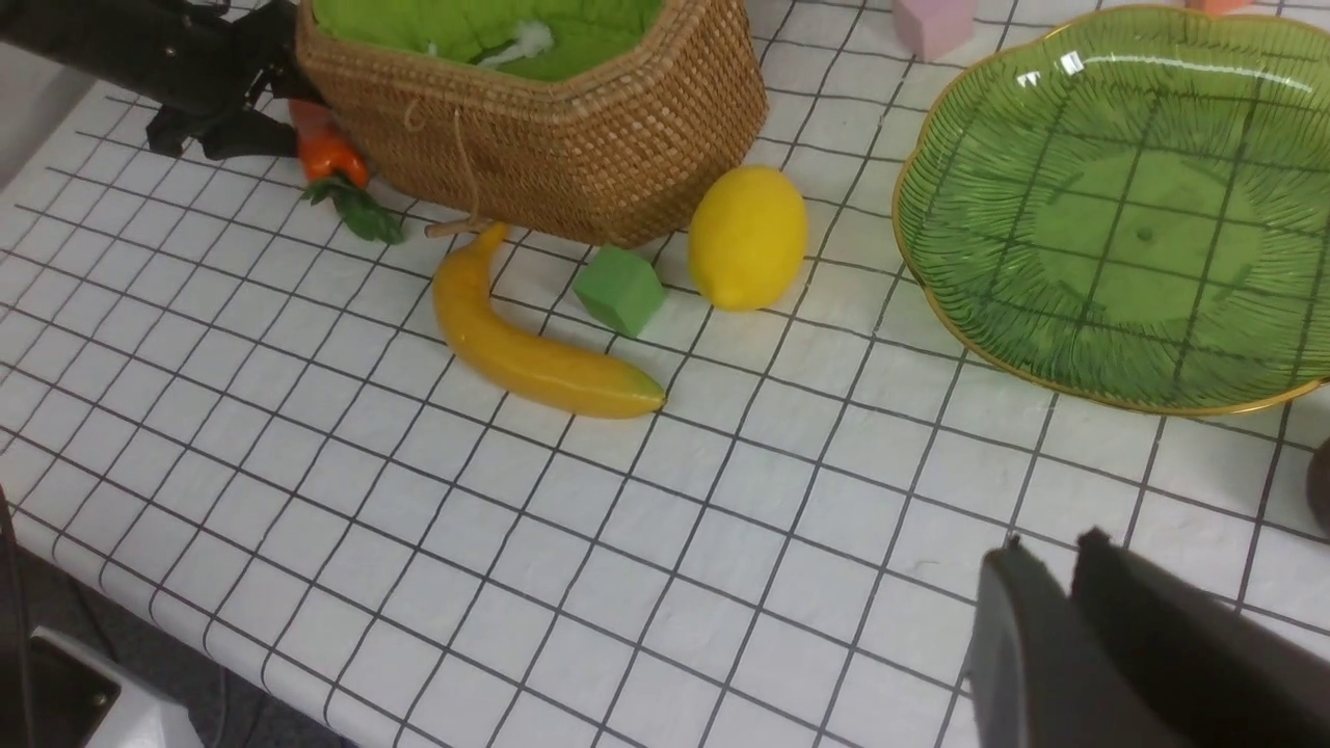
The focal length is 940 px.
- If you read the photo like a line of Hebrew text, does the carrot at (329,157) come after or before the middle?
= after
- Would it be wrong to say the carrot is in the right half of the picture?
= yes
